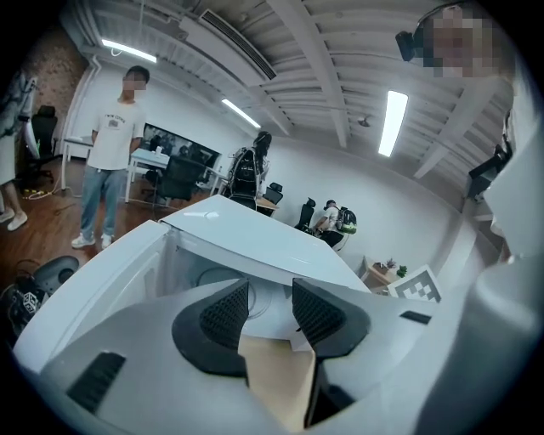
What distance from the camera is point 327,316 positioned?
2.56 inches

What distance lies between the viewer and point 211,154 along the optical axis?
3717 millimetres

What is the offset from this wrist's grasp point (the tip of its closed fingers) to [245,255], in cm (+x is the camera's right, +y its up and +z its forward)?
(-4.9, -0.5, 7.8)

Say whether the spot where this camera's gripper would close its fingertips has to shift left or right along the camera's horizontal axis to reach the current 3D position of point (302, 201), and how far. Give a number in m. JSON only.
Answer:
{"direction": "right", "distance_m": 0.733}

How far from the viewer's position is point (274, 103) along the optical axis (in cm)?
253.3

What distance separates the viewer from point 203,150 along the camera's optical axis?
350.0 cm

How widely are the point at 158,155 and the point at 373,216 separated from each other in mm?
4269

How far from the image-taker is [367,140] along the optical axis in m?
2.213

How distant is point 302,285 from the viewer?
95mm

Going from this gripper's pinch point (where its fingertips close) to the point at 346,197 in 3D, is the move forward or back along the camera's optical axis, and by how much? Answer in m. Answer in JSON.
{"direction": "forward", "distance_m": 2.470}

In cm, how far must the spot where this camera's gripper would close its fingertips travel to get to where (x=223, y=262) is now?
11.2

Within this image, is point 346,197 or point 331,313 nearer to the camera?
point 331,313

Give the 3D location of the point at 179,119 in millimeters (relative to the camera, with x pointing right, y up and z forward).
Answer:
(-2502, 2645, 2507)

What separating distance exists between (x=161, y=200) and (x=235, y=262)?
2637 mm

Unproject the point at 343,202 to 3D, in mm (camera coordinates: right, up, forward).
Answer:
(1566, 321, 2611)

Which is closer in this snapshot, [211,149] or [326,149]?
[326,149]

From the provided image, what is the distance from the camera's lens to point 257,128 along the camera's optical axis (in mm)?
3871

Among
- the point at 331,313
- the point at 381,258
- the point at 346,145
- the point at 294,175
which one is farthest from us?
the point at 294,175

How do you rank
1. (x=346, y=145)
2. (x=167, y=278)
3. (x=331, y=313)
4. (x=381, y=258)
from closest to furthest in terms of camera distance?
(x=331, y=313) → (x=167, y=278) → (x=381, y=258) → (x=346, y=145)

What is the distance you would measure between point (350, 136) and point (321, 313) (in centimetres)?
353.9

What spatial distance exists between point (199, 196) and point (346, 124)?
392.4 cm

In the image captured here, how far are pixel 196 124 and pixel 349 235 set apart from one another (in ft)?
16.119

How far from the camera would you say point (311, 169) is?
305.6 cm

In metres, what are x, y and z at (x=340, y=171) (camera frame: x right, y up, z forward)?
(1.553, 1.057, 2.659)

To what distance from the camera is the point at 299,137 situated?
325.0 cm

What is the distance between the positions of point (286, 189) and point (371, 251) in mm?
2545

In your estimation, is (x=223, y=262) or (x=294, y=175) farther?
(x=294, y=175)
